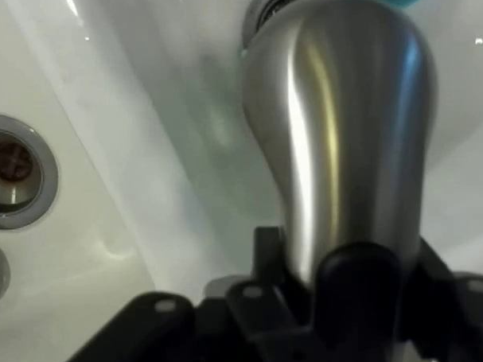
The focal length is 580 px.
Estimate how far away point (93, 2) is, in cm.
35.5
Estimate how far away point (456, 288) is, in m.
0.128
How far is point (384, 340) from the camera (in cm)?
13.9
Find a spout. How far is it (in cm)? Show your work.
Position in the image: (339, 123)
Endpoints: (262, 152), (434, 112)
Apparent size = sqrt((434 - 262)**2 + (152 - 112)**2) = 177 px
Physical size ~ 4.4 cm
Distance = focal length * physical size / apparent size = 580 * 4.4 / 177 = 14.4 cm
